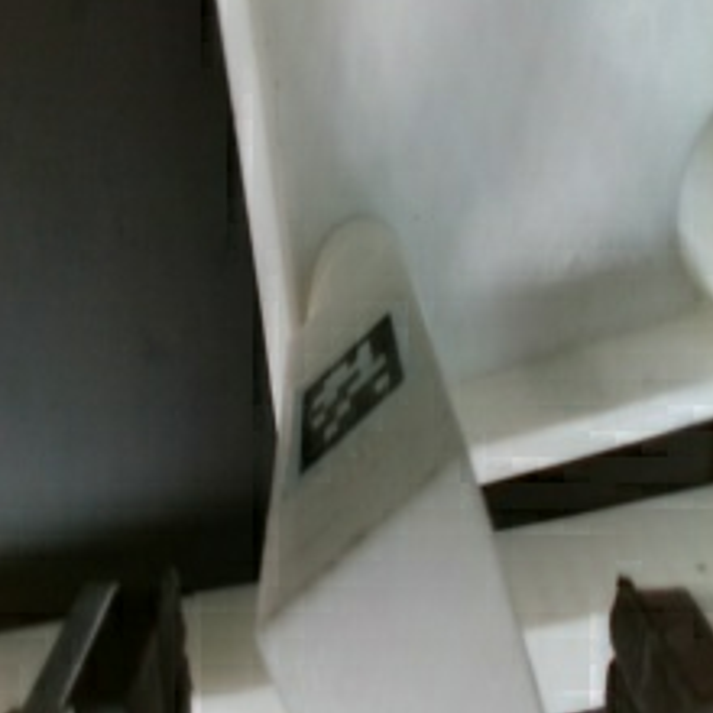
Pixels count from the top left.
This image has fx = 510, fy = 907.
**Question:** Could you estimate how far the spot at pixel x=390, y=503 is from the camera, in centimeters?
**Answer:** roughly 6.7 cm

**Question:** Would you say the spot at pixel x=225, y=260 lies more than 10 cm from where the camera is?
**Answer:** yes

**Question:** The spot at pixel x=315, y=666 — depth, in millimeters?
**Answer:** roughly 67 mm

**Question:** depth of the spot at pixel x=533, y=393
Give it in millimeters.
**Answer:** roughly 161 mm

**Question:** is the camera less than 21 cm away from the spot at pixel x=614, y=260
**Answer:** yes

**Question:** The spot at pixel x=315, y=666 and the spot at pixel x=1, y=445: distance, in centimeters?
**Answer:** roughly 14.0 cm

